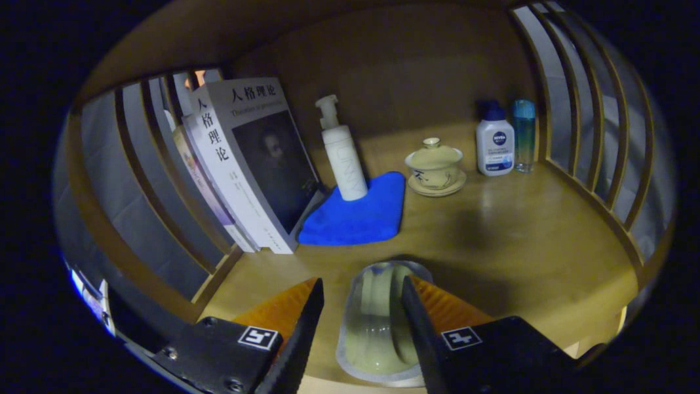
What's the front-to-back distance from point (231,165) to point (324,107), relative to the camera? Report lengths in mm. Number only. 84
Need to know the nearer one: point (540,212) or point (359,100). point (540,212)
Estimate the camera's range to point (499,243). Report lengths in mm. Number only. 173
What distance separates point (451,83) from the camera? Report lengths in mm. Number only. 245
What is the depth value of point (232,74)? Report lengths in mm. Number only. 289
